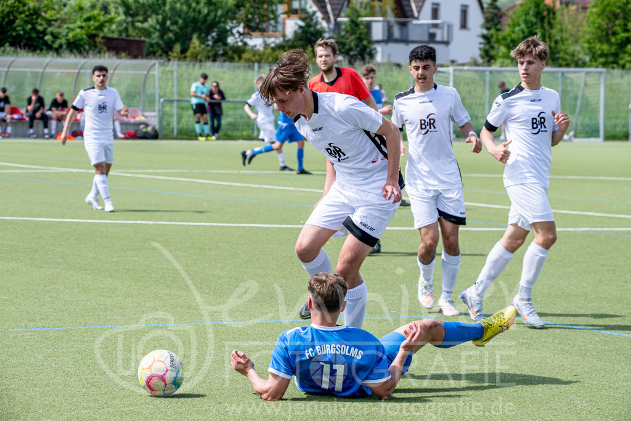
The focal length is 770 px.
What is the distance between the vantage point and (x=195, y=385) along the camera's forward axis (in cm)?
461

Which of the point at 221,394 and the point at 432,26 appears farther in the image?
the point at 432,26

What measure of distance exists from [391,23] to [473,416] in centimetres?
6176

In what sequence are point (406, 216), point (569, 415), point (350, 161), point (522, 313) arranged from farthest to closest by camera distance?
point (406, 216) → point (522, 313) → point (350, 161) → point (569, 415)

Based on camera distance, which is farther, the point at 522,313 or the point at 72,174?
the point at 72,174

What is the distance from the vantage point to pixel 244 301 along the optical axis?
666 centimetres

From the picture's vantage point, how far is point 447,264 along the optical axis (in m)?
6.71

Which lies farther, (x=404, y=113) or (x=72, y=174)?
(x=72, y=174)

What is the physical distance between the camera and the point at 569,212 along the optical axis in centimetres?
1254

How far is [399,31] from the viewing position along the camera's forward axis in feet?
211

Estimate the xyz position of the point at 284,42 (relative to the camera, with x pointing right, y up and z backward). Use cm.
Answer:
(-239, 1287, -5906)

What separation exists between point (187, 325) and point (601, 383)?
2942mm

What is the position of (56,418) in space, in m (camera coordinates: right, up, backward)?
(-1.34, -1.08, -3.99)

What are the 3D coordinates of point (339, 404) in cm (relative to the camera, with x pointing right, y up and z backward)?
(14, -109, -433)

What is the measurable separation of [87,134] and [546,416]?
961cm

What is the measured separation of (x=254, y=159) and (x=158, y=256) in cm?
1410

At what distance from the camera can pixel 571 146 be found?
29375 mm

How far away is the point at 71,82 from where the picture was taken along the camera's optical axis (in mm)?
31078

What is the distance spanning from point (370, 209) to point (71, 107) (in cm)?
853

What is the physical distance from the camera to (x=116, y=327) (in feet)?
18.7

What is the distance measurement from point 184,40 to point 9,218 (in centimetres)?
4883

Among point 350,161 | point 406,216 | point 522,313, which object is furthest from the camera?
point 406,216

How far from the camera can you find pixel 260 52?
179 feet
